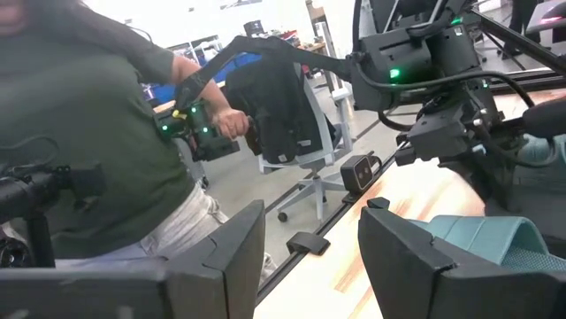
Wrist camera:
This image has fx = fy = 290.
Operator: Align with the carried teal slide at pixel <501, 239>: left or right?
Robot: The answer is right.
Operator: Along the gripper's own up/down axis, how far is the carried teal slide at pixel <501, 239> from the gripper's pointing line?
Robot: Shift 3.0 inches down to line up.
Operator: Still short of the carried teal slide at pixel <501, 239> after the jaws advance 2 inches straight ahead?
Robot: yes
